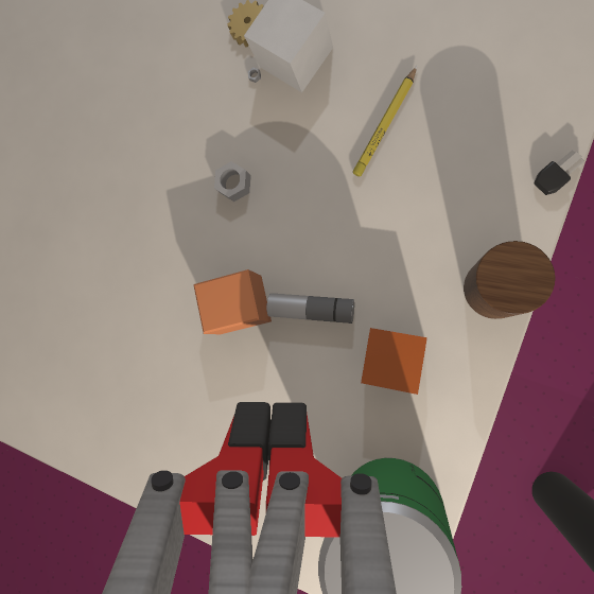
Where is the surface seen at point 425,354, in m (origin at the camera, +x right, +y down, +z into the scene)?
(0.095, 0.043, 0.368)

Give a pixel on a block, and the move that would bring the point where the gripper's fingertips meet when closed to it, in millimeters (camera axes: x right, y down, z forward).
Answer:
[231,302], offset (-41, -29, 227)

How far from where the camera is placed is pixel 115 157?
0.436 metres

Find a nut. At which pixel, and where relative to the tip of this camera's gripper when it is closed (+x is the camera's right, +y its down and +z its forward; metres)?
(254, 71), offset (-0.029, -0.221, 0.278)

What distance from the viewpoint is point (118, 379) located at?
41.7cm

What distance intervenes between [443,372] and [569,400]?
3.057 ft

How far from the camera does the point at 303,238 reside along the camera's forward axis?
395 millimetres

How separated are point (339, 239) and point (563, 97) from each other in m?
0.192

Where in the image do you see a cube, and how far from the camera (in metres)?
(394, 361), 0.335 metres

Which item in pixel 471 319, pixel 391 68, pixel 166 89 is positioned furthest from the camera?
pixel 166 89

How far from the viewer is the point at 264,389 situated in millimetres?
391

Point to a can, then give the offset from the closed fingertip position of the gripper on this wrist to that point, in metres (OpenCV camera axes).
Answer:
[406,533], offset (0.063, 0.088, 0.121)

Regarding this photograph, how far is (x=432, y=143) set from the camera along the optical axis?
1.248 ft

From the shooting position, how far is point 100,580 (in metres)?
1.318

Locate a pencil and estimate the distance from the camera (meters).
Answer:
(384, 123), 0.382 meters

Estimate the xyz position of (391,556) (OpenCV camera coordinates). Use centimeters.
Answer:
(4.9, 13.4, 25.7)

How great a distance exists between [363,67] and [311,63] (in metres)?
0.043

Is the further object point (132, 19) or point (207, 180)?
point (132, 19)

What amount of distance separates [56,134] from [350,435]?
369 mm

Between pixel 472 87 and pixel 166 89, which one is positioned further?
pixel 166 89

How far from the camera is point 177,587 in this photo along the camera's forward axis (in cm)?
127.4

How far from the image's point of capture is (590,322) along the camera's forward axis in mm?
1130

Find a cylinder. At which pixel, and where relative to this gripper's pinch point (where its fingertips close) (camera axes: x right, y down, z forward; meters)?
[509,280], offset (0.135, -0.044, 0.165)
